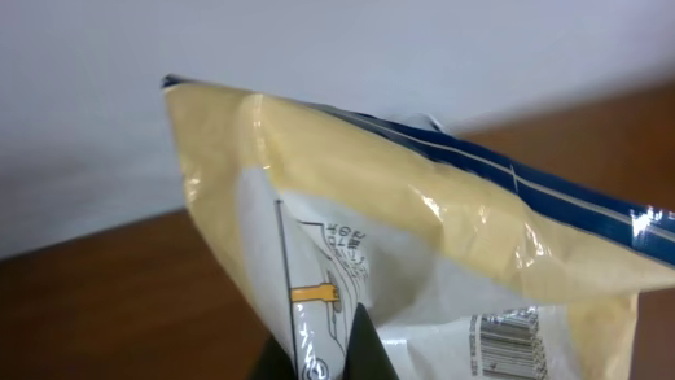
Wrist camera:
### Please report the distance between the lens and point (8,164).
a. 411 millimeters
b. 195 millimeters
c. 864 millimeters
a

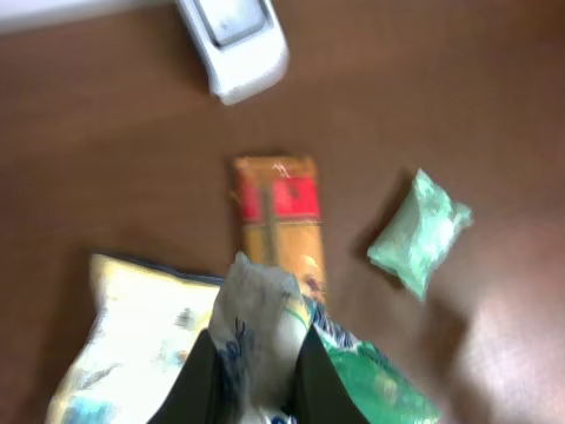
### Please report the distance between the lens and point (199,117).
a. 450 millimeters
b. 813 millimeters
a

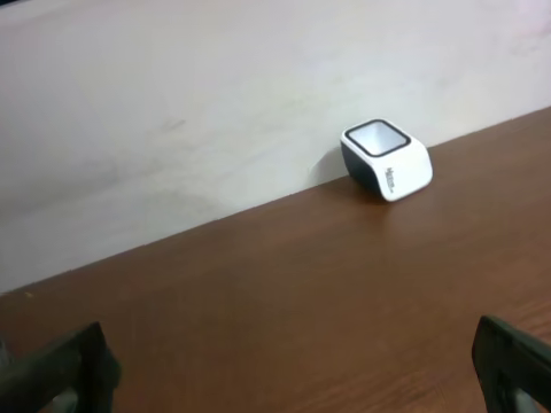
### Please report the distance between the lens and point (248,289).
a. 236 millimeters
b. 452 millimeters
b

